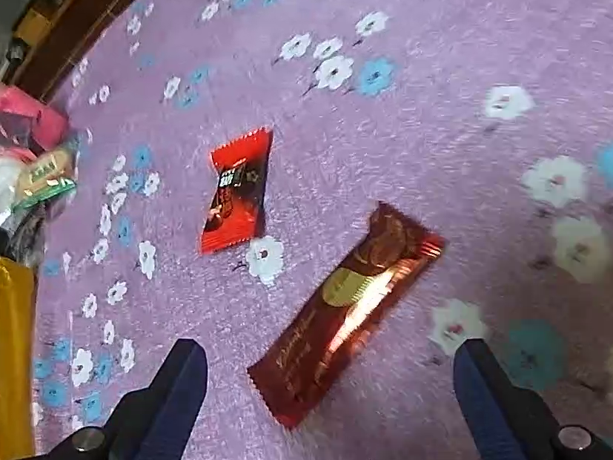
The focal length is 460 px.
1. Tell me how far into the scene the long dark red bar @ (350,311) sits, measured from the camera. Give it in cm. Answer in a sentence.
The long dark red bar @ (350,311) appears at a camera distance of 15 centimeters.
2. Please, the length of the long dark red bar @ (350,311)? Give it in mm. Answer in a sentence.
Tip to tip, the long dark red bar @ (350,311) measures about 89 millimeters.
